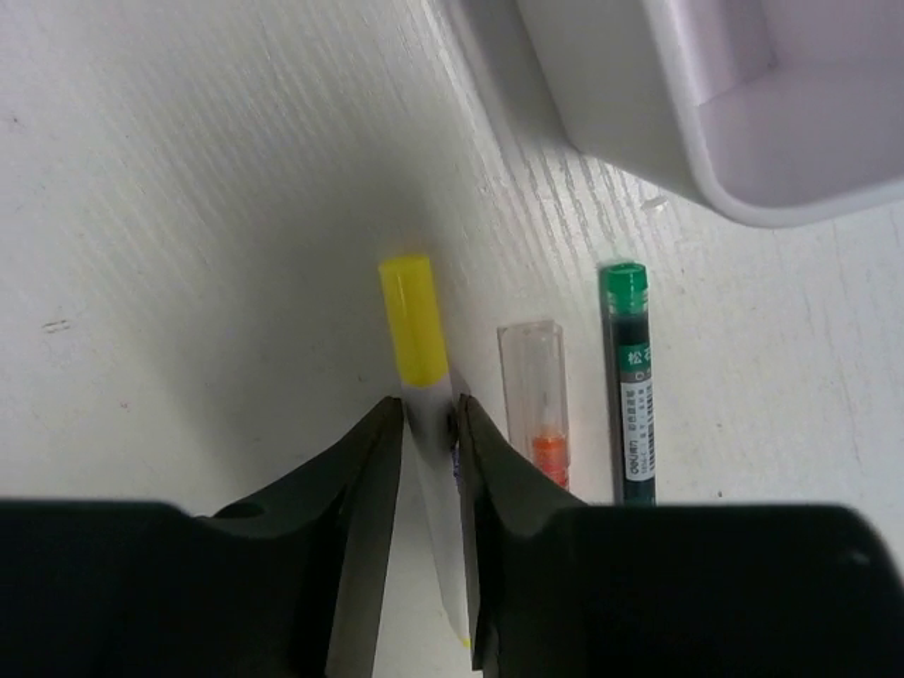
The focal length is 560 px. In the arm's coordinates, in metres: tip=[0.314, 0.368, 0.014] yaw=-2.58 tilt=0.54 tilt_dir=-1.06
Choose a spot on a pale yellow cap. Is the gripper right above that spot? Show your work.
Pale yellow cap: at (406, 276)
Spot straight below the gripper: (429, 408)
Error right in the image ≈ -0.004 m
Error up in the image ≈ 0.038 m
Image right, in the arm's axes = (cos(yaw), sin(yaw)) = (cos(-2.58), sin(-2.58)) = (-0.846, -0.533)
Image up, in the arm's axes = (-sin(yaw), cos(yaw)) = (0.533, -0.846)
Move = error right * image right + error up * image up = -0.004 * (-0.846, -0.533) + 0.038 * (0.533, -0.846) = (0.024, -0.030) m
New position = tip + move = (0.314, 0.368) + (0.024, -0.030) = (0.338, 0.338) m
Length of the move = sqrt(0.024^2 + (-0.030)^2) = 0.038 m
Lined up (within 0.02 m)? 0.038 >= 0.02, so no
